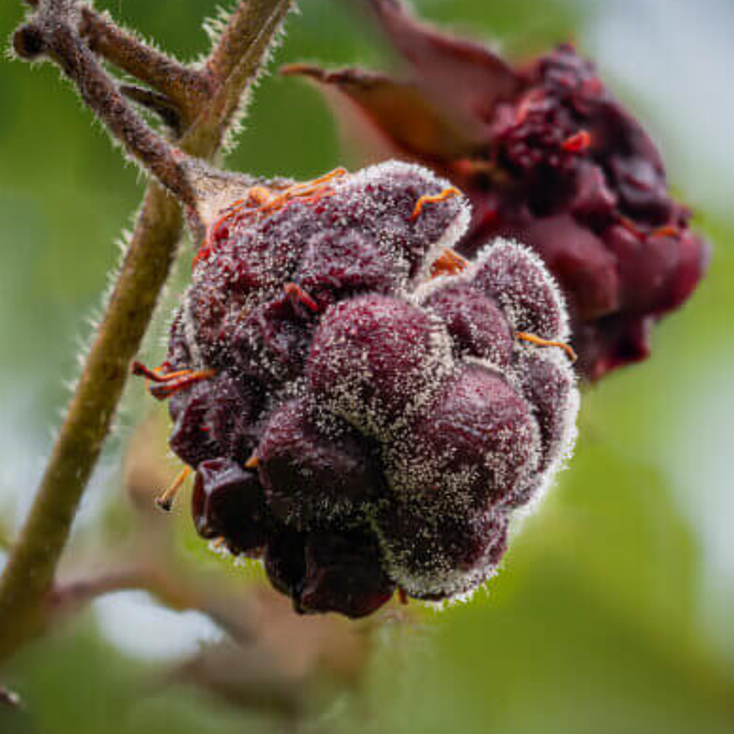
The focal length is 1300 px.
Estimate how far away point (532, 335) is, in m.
0.054
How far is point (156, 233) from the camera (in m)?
0.068
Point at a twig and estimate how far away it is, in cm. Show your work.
Pixel: (99, 87)
Edge pixels: (38, 2), (192, 203)
Size in pixels = √((192 - 38)² + (203 - 2)²) = 253 px
Physical size ≈ 1.2 cm
Distance = focal length · physical size / size in pixels = 1300 · 1.2 / 253 = 6.2 cm
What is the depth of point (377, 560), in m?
0.053
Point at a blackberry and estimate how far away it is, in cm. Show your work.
Pixel: (366, 386)
Edge pixels: (332, 174), (388, 598)
Size in pixels = √((388 - 332)² + (598 - 174)²) = 428 px
Physical size ≈ 1.7 cm
Distance = focal length · physical size / size in pixels = 1300 · 1.7 / 428 = 5.2 cm
